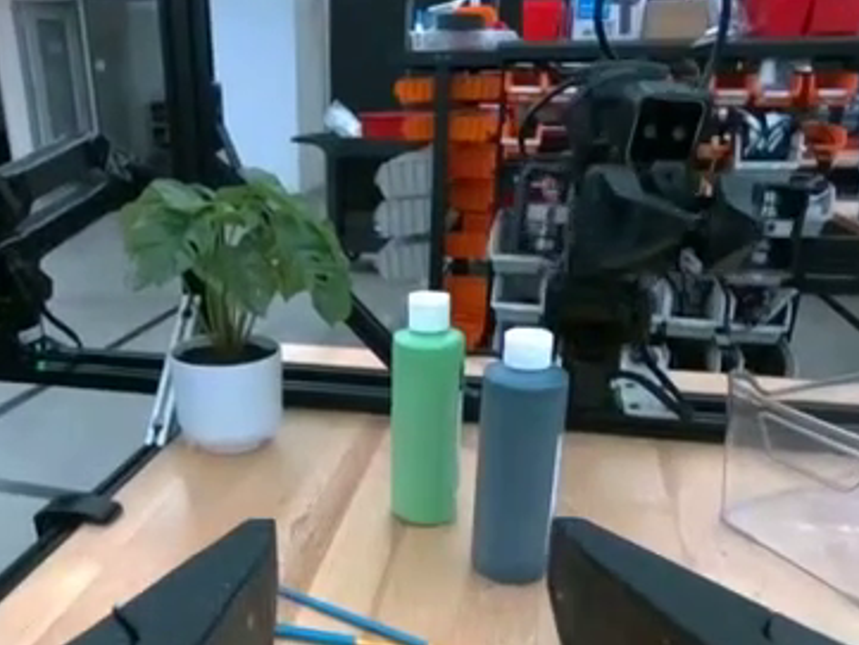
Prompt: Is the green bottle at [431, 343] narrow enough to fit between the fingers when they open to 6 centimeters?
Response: Yes.

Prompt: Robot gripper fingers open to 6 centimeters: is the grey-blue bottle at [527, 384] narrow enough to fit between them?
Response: Yes.

